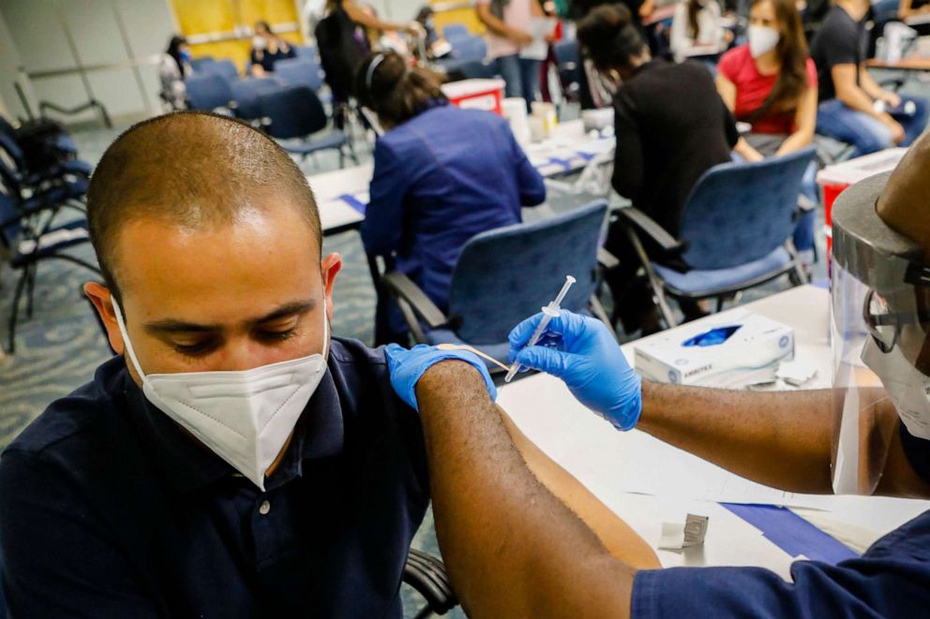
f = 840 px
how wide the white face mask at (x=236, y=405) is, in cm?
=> 14.6 cm
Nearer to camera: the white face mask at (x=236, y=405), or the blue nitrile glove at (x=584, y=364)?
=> The white face mask
